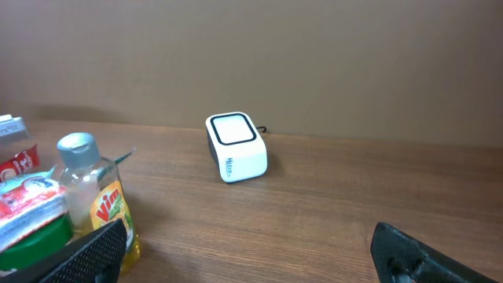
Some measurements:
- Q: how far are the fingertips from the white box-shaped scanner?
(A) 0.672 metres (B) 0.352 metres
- B
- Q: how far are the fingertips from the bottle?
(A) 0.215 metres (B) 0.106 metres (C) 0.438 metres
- A
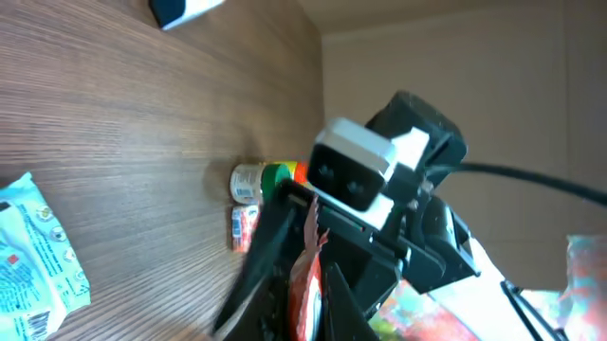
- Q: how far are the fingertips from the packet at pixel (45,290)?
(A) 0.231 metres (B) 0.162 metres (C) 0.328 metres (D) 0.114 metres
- A
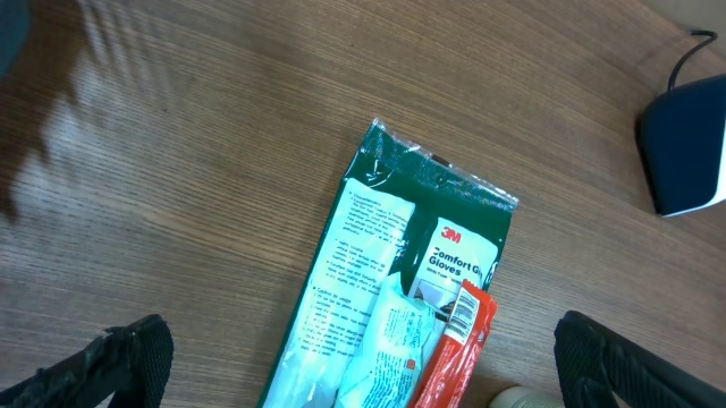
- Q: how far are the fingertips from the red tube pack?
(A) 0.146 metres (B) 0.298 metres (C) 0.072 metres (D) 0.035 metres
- A
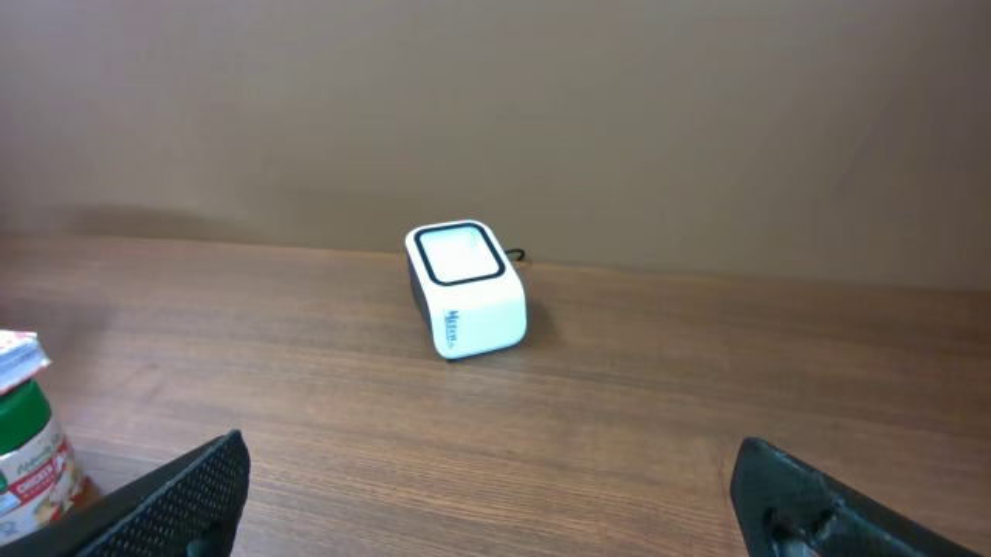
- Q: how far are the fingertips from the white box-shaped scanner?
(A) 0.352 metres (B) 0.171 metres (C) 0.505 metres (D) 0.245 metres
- A
